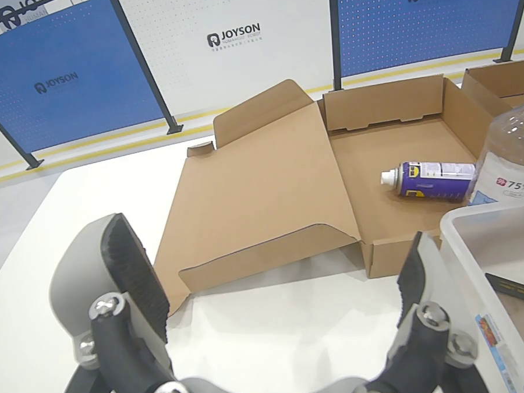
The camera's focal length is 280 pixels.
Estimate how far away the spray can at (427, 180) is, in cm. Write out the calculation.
Actual size ≈ 4.5 cm
Endpoints: (427, 198), (428, 162)
Size in the image = √((428 − 427)² + (198 − 162)²) = 36 px
Distance = focal length × actual size / size in the image = 280 × 4.5 / 36 = 35.0 cm
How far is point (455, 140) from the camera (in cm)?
43.8
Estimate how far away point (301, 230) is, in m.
0.254
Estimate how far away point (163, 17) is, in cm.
192.1
